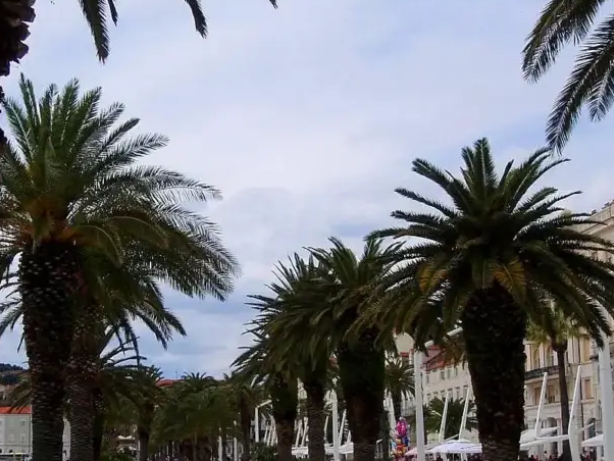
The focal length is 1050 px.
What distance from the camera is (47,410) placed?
64.1 ft

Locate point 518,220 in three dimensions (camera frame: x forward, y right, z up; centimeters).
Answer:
(1979, 397, 18)

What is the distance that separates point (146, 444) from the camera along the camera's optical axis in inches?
3012

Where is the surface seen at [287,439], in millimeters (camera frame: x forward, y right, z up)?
(41497, -794, -8298)

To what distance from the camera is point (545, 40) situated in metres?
14.9

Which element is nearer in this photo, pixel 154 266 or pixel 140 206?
pixel 140 206

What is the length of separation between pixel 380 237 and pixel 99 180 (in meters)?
5.72

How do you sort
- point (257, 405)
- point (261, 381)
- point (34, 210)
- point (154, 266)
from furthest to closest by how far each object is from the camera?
point (257, 405) > point (261, 381) > point (154, 266) > point (34, 210)

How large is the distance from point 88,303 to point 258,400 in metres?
45.9

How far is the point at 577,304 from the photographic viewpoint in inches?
763

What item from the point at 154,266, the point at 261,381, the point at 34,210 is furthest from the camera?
the point at 261,381

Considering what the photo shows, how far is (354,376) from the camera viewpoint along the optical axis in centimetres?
3087

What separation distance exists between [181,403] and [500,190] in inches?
2357

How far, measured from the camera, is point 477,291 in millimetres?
19948

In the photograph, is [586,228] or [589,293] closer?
[589,293]

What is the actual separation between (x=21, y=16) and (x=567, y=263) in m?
13.9

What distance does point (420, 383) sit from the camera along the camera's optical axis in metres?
38.5

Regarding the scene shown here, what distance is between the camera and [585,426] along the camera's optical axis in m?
61.0

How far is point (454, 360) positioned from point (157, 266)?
8773 millimetres

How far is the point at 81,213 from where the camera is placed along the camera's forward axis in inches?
778

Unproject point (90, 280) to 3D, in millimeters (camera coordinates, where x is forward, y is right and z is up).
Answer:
(21623, -4505, -1050)

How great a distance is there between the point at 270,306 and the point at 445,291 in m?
16.1

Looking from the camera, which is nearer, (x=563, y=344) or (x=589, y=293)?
(x=589, y=293)
